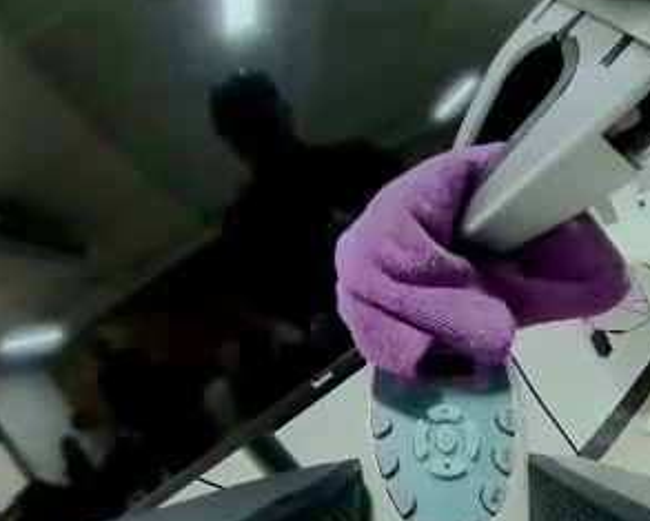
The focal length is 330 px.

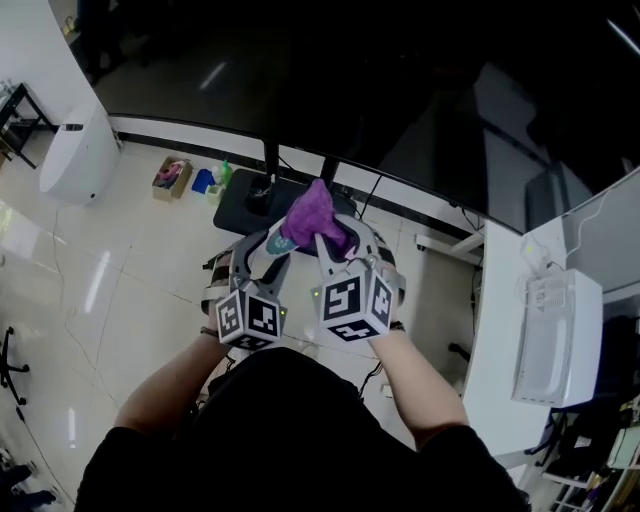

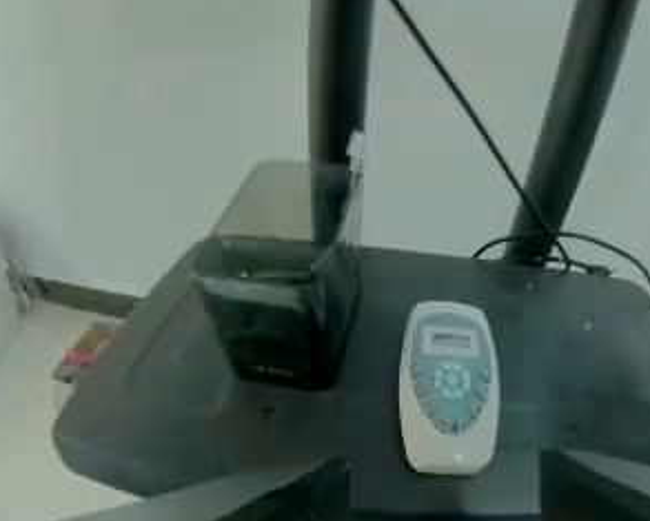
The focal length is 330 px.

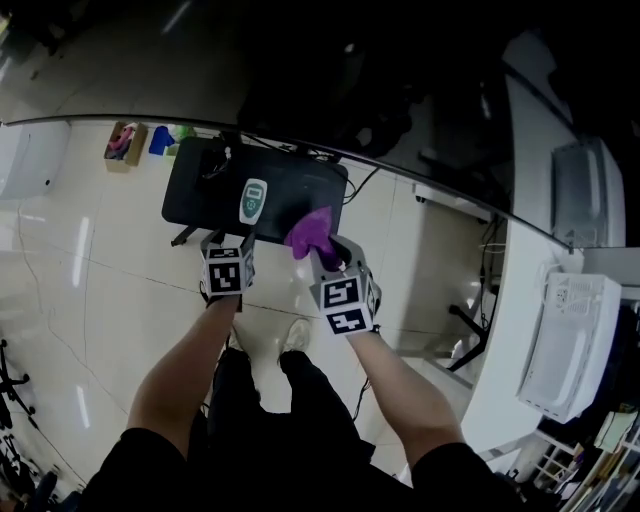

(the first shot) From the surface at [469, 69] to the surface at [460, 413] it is 41.1 cm.
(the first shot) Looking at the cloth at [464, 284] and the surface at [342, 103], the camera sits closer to the cloth at [464, 284].
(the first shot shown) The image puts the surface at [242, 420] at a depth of 30.8 cm.
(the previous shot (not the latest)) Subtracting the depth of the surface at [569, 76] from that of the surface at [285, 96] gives 45.9 cm.
